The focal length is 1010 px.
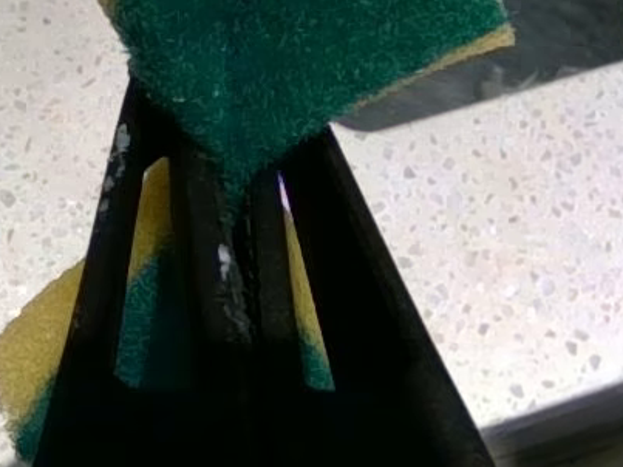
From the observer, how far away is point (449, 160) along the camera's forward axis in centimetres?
34.0

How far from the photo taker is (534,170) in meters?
0.34

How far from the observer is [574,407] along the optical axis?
318mm

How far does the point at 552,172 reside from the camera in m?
0.34

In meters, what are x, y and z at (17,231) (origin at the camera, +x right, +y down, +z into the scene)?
(-0.094, 0.000, 0.312)

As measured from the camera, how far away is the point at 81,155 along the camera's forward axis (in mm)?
325

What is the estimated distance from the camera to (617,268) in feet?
1.09

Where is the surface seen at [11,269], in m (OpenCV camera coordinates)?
(-0.095, 0.012, 0.306)

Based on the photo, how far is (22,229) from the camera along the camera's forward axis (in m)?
0.31

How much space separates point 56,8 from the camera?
1.137 feet

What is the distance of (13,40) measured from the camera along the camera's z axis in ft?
1.11
